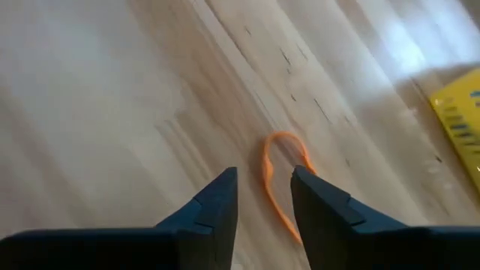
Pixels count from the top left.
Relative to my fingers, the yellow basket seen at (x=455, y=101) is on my right.
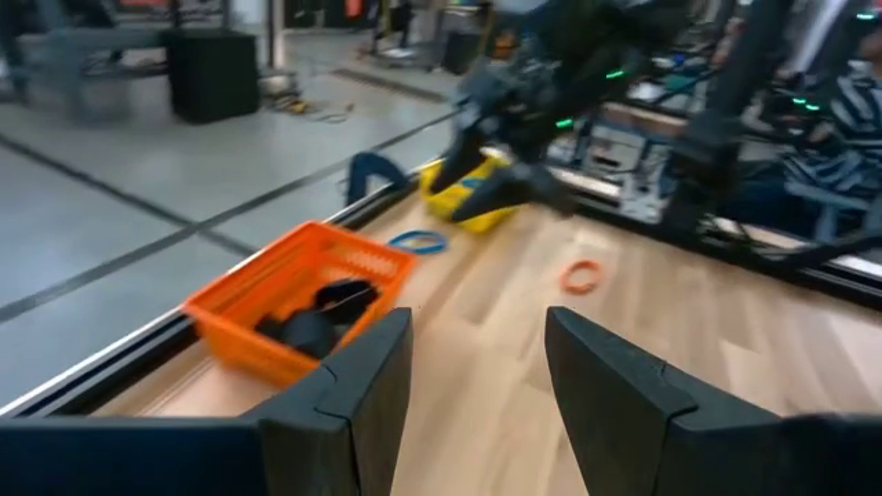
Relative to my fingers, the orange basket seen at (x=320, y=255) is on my left.
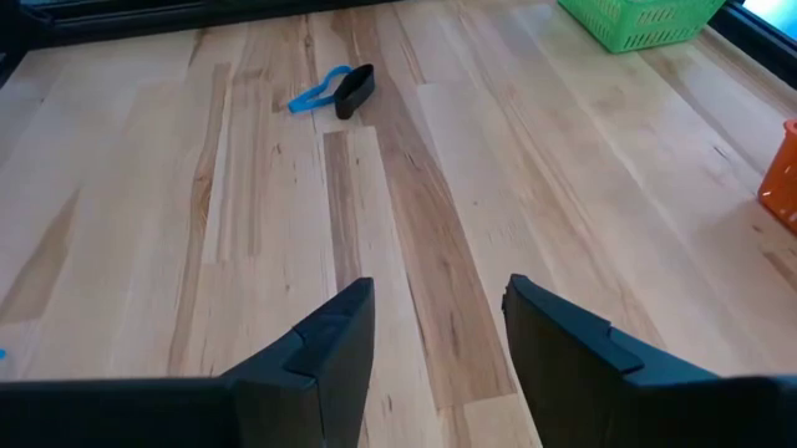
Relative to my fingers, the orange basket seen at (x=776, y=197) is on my right.
